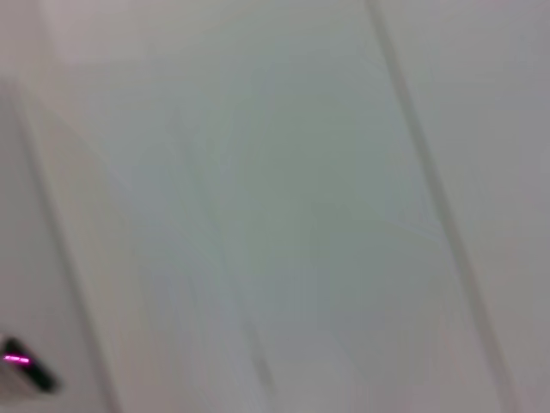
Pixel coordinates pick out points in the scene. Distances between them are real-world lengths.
spatial distance point (256,81) to point (449,257) = 0.25 m
how much farther point (284,259) is than point (486,33) = 0.22 m
proximity winner point (256,81) vs point (281,349) = point (256,81)
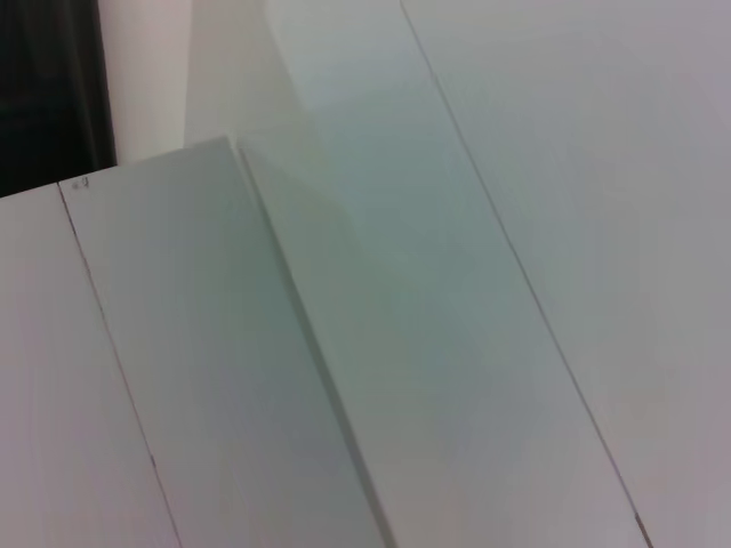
spatial distance point (316,498) to point (122,267) = 0.59 m
how much farther point (122,267) is than point (438,505) = 0.38 m
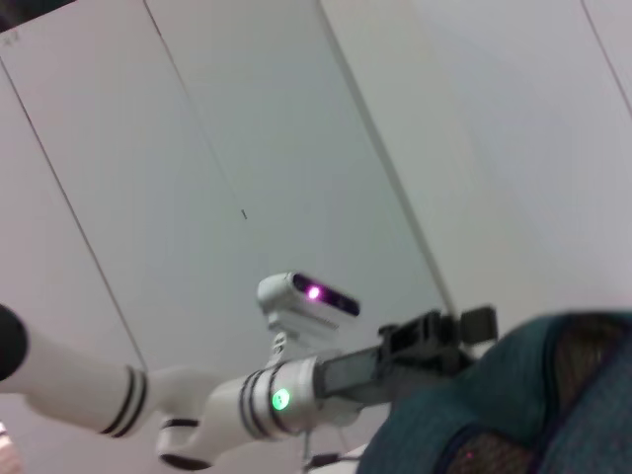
spatial distance point (253,268) to point (369,330) = 0.32 m
how much farther point (369,330) is than point (470,85) = 0.55 m
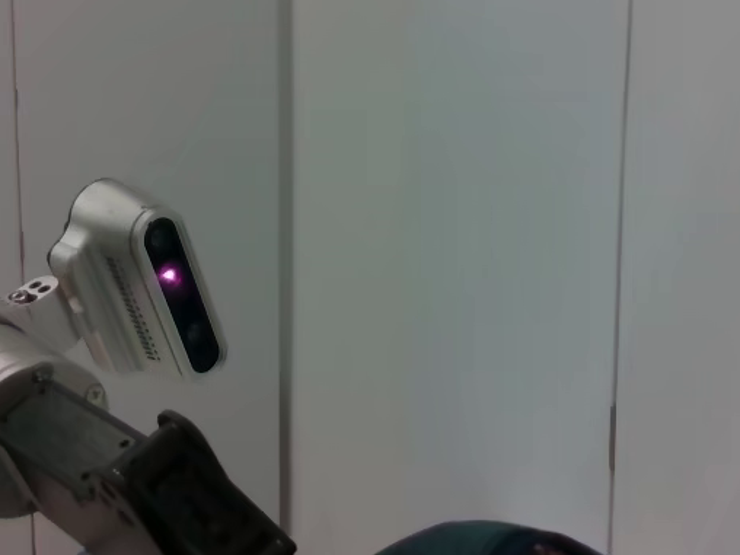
spatial distance point (144,73) to point (478,64) = 0.70 m
how much farther point (194,6) is than point (506,316) = 0.58 m
